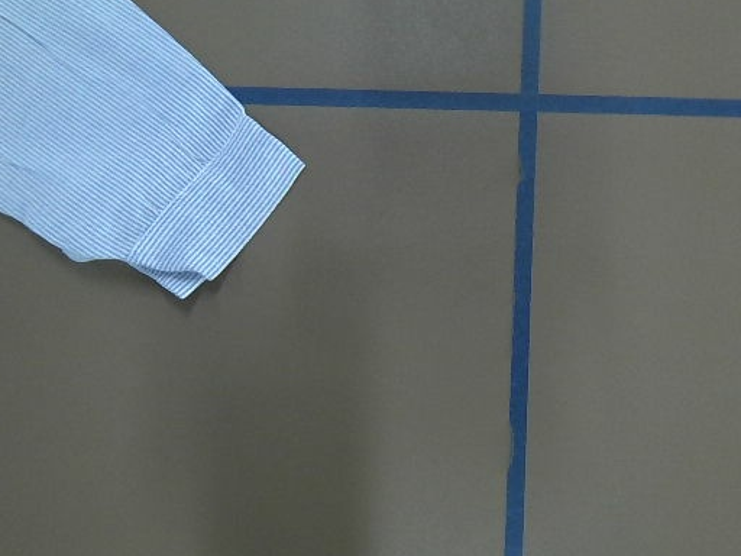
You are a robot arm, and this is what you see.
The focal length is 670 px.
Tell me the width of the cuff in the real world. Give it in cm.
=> 4.5 cm
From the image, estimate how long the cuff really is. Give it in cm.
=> 10.3 cm
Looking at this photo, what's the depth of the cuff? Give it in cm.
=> 37.4 cm
